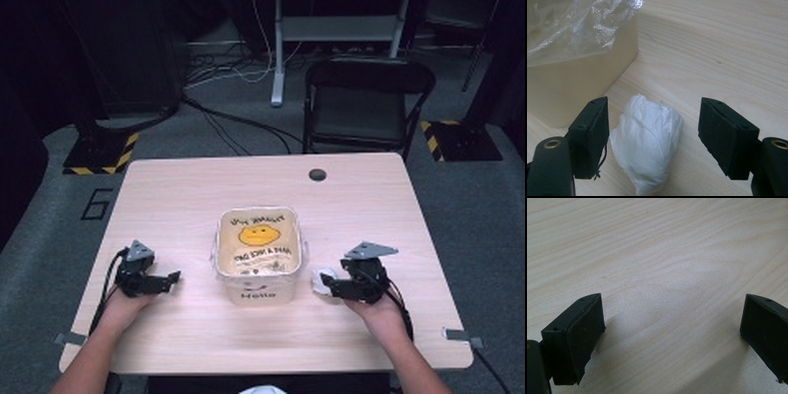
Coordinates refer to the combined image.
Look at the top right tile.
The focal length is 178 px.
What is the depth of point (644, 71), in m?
0.201
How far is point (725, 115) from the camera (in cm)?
7.8
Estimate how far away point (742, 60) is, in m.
0.196
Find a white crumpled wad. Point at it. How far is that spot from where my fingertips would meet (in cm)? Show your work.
Where the fingertips would meet: pixel (652, 108), depth ≈ 11.2 cm
White crumpled wad: pixel (647, 138), depth ≈ 12.0 cm
Forward = object depth - fingertip depth = 12.0 - 11.2 = 0.8 cm
Right of the fingertips ≈ -0.2 cm
Down from the fingertips ≈ 2.1 cm
Straight-line distance = √(forward² + right² + down²) = √(0.8² + (-0.2)² + 2.1²) = 2.3 cm
